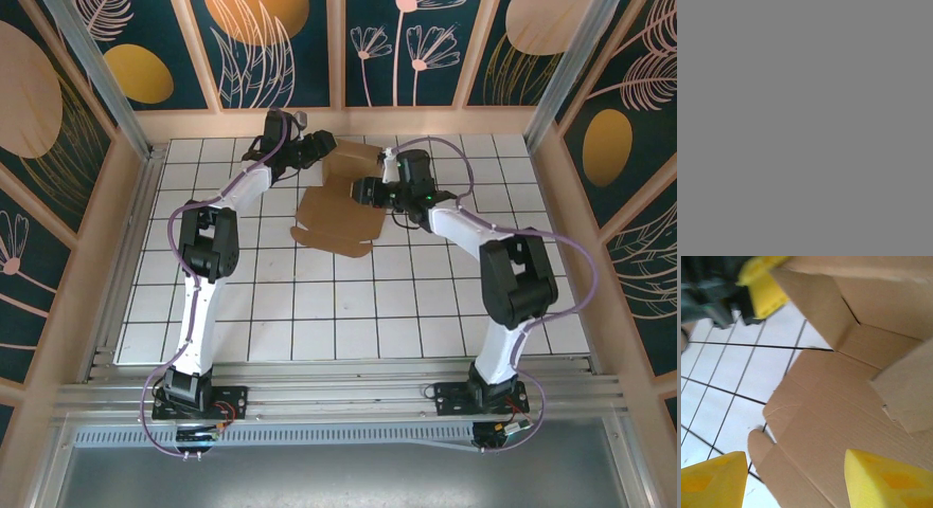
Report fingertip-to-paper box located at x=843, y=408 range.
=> About 6.7 in from the paper box located at x=843, y=408.
